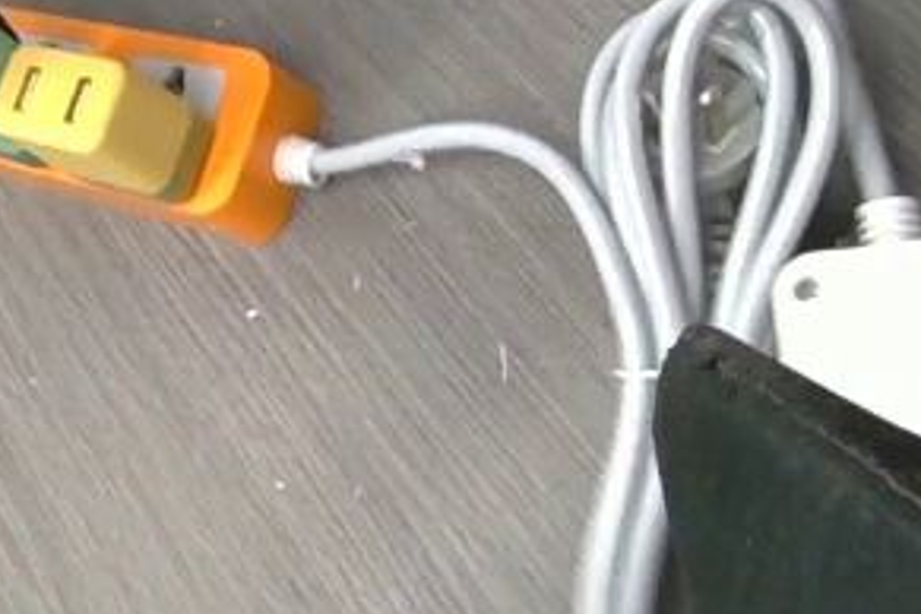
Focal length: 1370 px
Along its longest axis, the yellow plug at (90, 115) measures 6 cm.
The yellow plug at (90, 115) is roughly 3 cm across.
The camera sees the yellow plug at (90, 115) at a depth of 34 cm.
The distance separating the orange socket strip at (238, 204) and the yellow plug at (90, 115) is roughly 5 cm.
